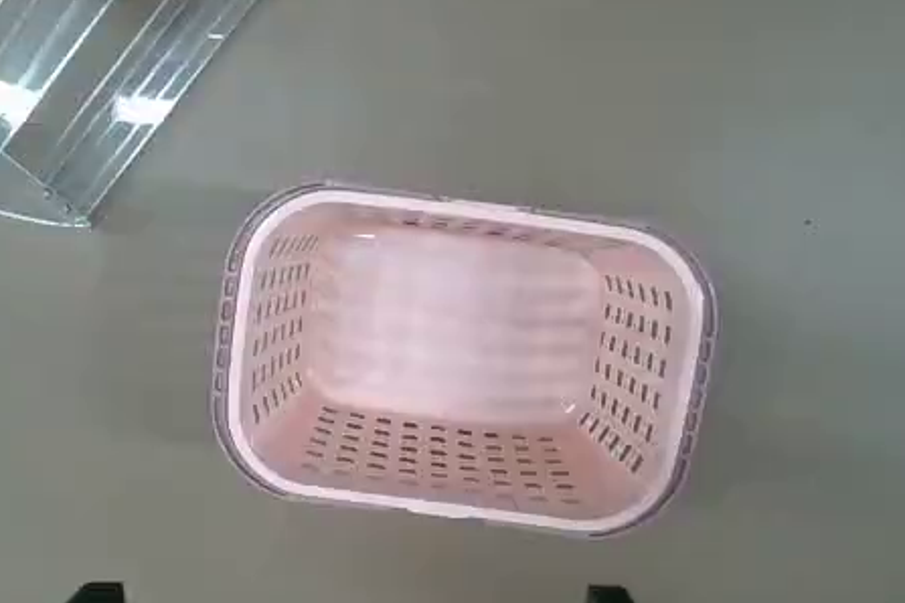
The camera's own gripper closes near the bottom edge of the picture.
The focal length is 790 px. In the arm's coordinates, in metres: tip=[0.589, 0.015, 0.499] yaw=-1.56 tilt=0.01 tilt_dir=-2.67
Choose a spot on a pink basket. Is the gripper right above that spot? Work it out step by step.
Pink basket: at (460, 504)
Going straight down, the gripper lands at: (399, 323)
Error right in the picture ≈ 0.040 m
Error up in the picture ≈ -0.099 m
Picture right, in the arm's axes = (cos(yaw), sin(yaw)) = (cos(-1.56), sin(-1.56)) = (0.011, -1.000)
Picture up, in the arm's axes = (-sin(yaw), cos(yaw)) = (1.000, 0.011)
Move = error right × picture right + error up × picture up = 0.040 × (0.011, -1.000) + (-0.099) × (1.000, 0.011) = (-0.099, -0.041) m
New position = tip + move = (0.589, 0.015) + (-0.099, -0.041) = (0.490, -0.026) m
Length of the move = √((-0.099)² + (-0.041)²) = 0.107 m
Lined up (within 0.02 m)? 0.107 ≥ 0.02, so no
